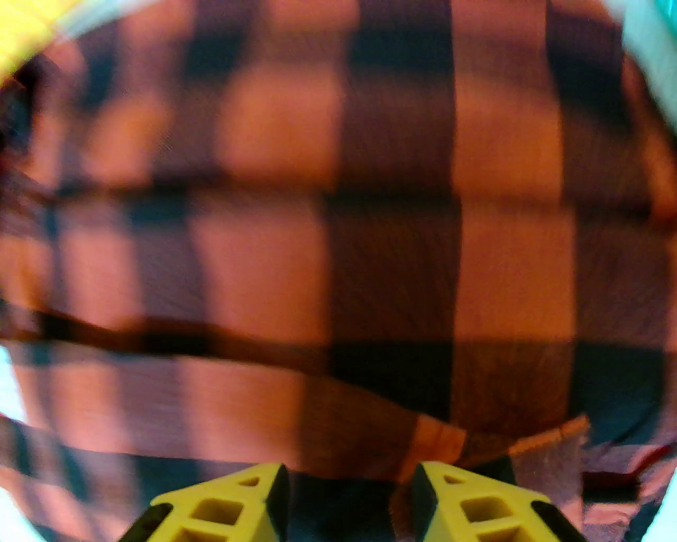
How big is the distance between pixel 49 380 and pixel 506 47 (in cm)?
22.3

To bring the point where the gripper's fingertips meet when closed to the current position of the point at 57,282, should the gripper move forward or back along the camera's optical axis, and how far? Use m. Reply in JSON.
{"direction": "forward", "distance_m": 0.026}

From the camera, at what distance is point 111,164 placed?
113mm

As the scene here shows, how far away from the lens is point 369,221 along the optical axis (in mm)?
102

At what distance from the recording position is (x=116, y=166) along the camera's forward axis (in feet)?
0.369

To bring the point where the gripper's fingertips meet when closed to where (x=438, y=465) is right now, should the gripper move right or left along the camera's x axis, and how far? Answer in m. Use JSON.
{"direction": "right", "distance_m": 0.025}

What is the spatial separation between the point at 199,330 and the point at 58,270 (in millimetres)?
78

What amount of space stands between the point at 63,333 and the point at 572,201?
0.201 meters

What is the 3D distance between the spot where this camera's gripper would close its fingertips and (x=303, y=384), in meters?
0.028

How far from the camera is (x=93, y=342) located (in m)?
0.115

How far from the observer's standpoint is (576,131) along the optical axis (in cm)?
8.8

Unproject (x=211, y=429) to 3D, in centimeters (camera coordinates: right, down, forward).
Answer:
(-4.1, 4.7, 10.6)

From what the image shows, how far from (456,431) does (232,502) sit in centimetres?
7.0

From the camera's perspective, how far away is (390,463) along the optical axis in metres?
0.102

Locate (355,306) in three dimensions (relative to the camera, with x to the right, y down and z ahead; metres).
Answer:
(0.006, 0.006, 0.103)

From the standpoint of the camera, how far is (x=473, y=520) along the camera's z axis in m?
0.069

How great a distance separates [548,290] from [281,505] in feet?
0.319

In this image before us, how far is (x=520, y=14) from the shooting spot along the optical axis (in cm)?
8.4

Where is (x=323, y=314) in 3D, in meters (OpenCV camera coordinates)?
(-0.003, 0.008, 0.104)

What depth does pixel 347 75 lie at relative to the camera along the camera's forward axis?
3.93 inches

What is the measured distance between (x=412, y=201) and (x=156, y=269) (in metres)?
0.086

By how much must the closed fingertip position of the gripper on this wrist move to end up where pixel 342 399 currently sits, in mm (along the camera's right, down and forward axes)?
(0, -15, 15)
